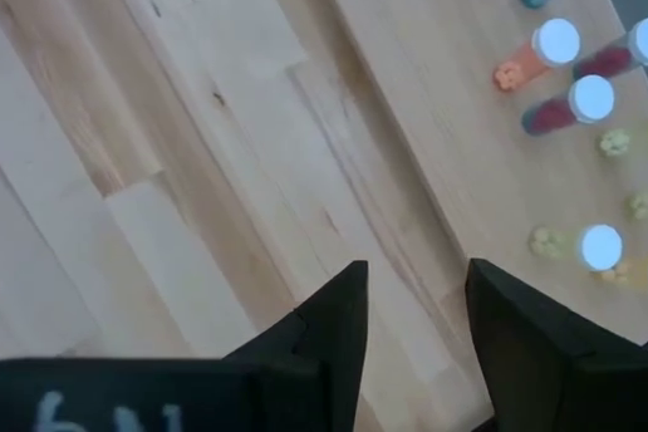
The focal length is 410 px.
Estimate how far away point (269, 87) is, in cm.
30.4
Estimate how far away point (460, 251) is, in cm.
28.7
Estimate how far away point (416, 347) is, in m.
0.32
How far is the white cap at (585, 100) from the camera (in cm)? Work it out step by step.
Real size ≈ 2.8 cm
Edges: (570, 107), (613, 89)
Size in the image = √((613 - 570)² + (107 - 89)²) = 47 px
Distance from the camera = focal length · real size / size in the image = 410 · 2.8 / 47 = 24.4 cm
